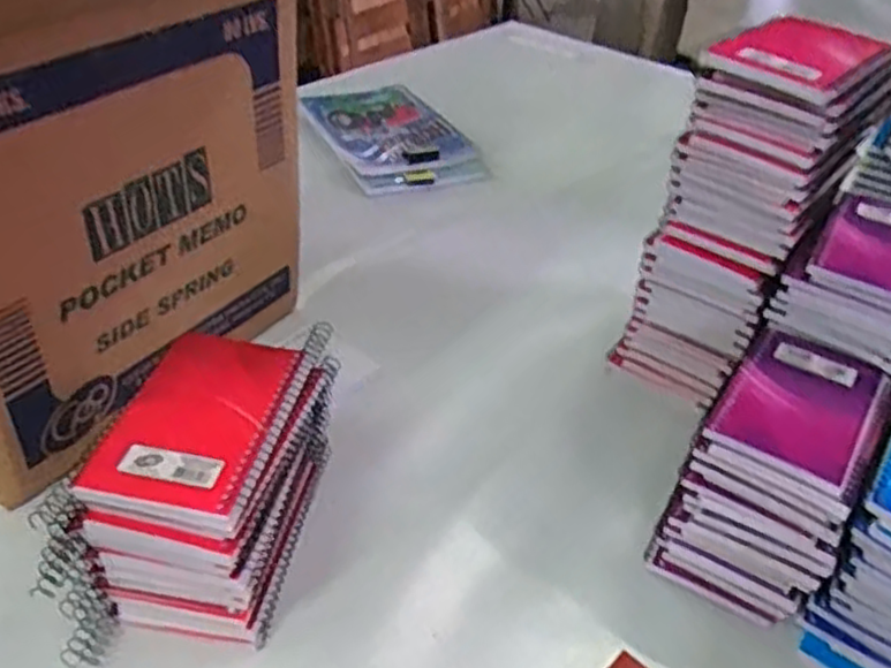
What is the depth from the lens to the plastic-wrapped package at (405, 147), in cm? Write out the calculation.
Edges: (300, 98), (488, 174)
Actual size parallel to the image plane ≈ 24.7 cm
Apparent size = √((488 - 300)² + (174 - 98)²) = 203 px
Focal length ≈ 800 px
Distance from the camera = focal length · actual size / apparent size = 800 · 24.7 / 203 = 97.3 cm
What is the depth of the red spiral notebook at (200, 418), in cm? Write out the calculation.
Edges: (320, 323), (216, 537)
Actual size parallel to the image plane ≈ 13.3 cm
Apparent size = √((320 - 216)² + (537 - 323)²) = 238 px
Distance from the camera = focal length · actual size / apparent size = 800 · 13.3 / 238 = 44.7 cm
